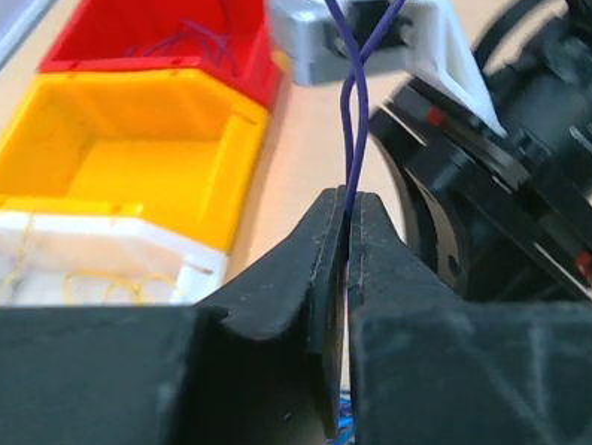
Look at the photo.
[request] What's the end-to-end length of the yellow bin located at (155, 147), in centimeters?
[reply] roughly 18.0cm
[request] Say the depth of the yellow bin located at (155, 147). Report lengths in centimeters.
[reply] roughly 48.7cm
